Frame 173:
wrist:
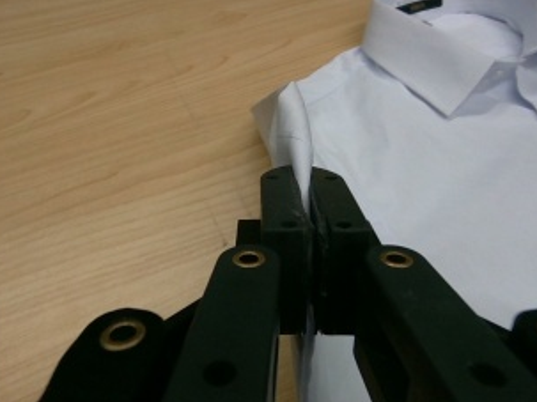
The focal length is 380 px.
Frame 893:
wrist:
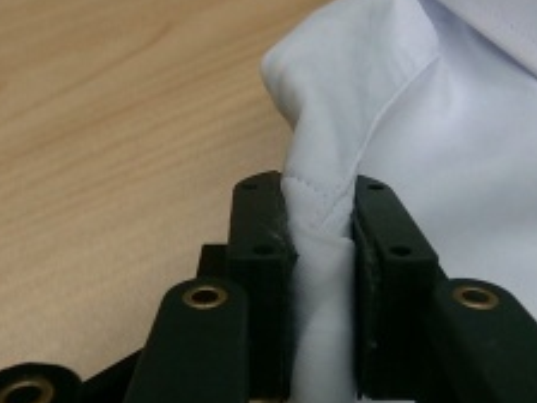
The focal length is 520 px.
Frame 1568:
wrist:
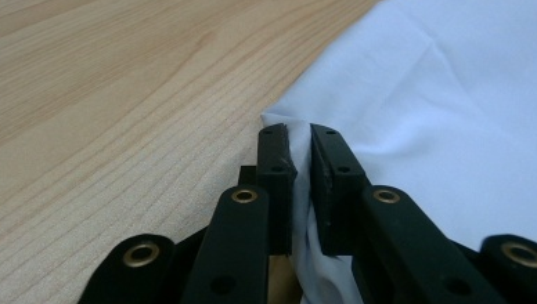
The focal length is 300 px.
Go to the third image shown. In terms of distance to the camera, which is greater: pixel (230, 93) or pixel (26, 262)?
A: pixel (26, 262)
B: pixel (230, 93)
B
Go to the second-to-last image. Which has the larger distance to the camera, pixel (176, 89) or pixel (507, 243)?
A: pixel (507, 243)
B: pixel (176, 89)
B
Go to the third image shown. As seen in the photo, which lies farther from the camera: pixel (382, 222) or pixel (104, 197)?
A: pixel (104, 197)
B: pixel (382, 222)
A
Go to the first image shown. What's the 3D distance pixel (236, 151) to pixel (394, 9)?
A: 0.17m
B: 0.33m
A
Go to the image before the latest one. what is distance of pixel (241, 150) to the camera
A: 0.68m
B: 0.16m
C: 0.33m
B
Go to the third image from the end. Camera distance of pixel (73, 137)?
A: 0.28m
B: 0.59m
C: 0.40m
A
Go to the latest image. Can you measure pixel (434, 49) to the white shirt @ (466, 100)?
0.03m
